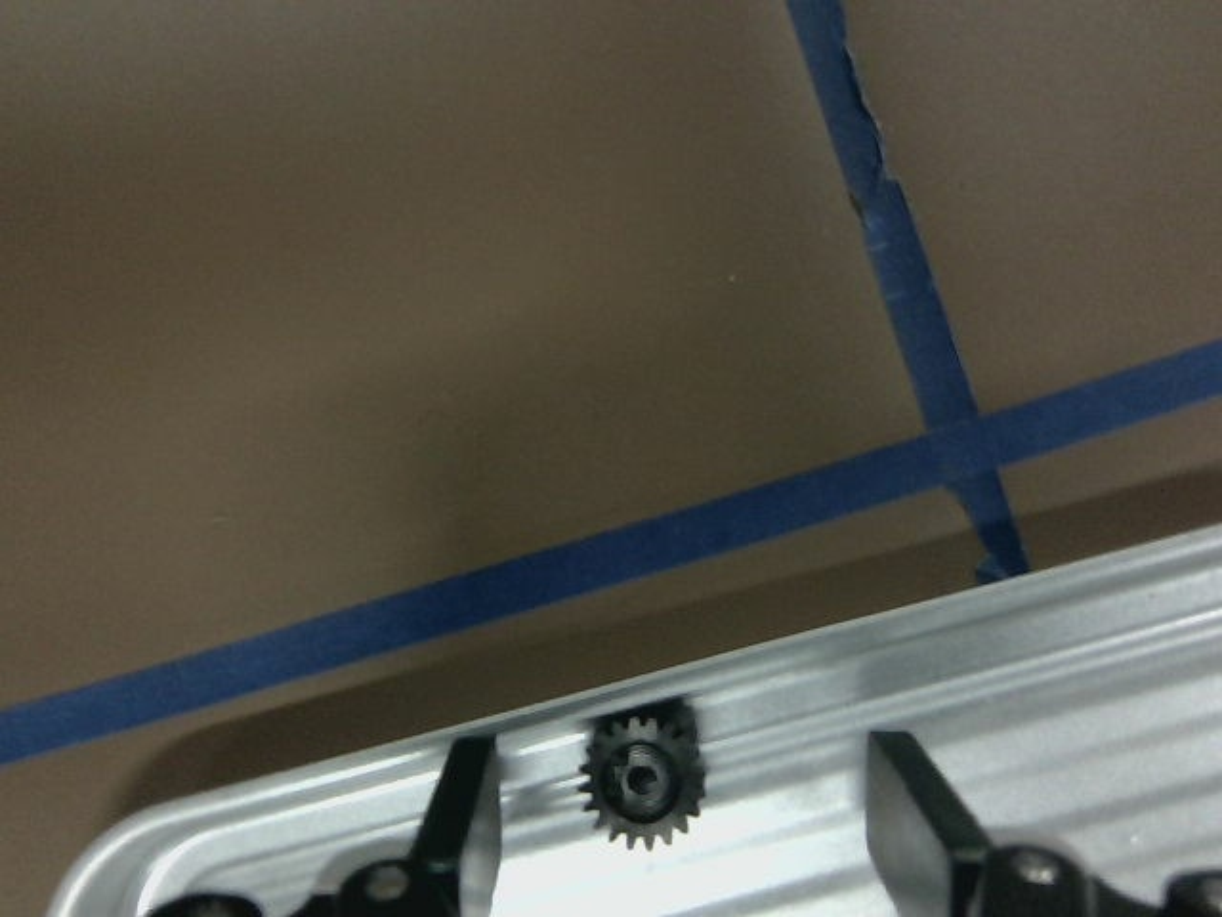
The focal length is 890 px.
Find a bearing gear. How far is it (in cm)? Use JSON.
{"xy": [642, 765], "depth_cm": 15.1}
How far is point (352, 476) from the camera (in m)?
0.168
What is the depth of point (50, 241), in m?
0.174
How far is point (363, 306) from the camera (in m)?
0.171
